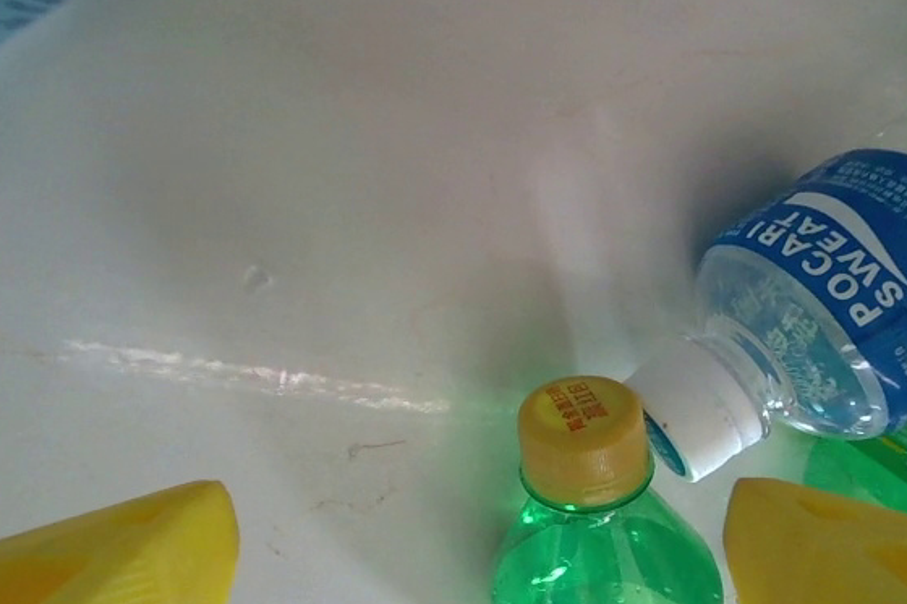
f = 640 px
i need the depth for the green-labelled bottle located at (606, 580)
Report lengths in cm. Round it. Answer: 15
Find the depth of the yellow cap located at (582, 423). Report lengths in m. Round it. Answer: 0.14
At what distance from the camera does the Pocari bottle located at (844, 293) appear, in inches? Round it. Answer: 5
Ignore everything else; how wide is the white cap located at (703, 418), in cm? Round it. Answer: 3
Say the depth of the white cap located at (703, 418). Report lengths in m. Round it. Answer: 0.15
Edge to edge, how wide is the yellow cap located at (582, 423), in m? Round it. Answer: 0.03
